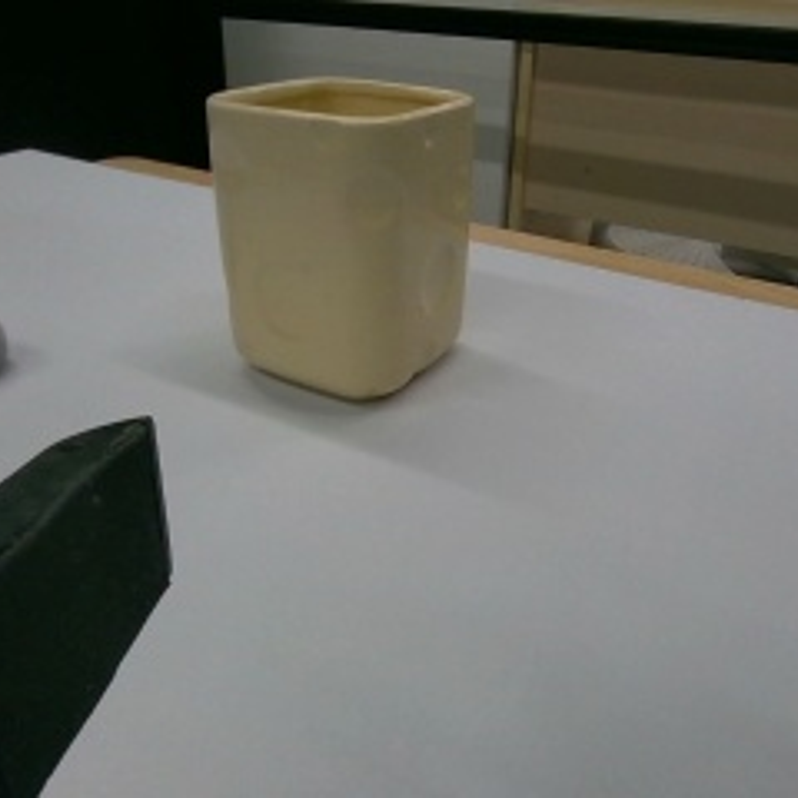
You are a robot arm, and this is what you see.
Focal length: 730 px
Depth estimate for the cream square cup, please. Reply in plain English.
Answer:
It's roughly 23.2cm from the lens.
Let's figure out how wide the cream square cup is. Reply in plain English.
Answer:
Maybe 9.6cm.
